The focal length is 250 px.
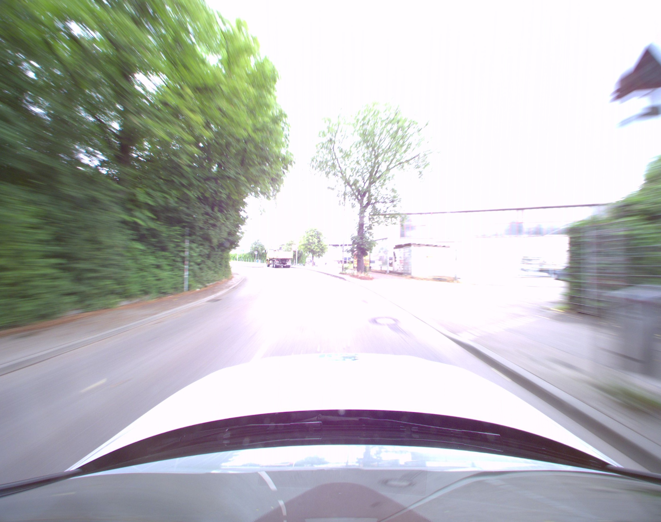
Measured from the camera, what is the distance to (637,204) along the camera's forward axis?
20.7 feet

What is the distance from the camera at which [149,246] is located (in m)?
9.89

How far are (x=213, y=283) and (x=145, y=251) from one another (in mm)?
5610

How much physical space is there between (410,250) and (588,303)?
46.3 feet

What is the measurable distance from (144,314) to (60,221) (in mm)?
3008

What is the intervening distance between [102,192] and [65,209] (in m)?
1.03

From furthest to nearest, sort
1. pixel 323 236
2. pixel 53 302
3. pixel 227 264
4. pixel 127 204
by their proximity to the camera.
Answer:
pixel 323 236 > pixel 227 264 > pixel 127 204 > pixel 53 302

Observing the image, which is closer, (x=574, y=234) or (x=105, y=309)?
(x=574, y=234)

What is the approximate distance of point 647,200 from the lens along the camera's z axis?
20.6ft

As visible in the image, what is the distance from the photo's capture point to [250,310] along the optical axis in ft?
25.4

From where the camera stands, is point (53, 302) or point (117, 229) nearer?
point (53, 302)

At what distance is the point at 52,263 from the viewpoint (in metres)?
5.87

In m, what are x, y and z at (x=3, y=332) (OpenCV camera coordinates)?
(-6.69, 1.45, 4.99)

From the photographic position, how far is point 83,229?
278 inches

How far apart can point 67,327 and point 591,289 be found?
41.1ft

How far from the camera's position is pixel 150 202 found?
8.97 m

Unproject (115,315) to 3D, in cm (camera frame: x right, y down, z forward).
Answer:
(-600, 151, 676)

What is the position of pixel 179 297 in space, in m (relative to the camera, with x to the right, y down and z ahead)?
(-6.36, 1.52, 10.13)

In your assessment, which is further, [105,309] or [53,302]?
[105,309]

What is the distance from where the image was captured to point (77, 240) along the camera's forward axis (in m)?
6.70

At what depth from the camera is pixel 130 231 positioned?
8991 millimetres

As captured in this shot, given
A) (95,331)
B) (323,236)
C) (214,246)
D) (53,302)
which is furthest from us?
(323,236)

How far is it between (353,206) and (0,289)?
16.0m
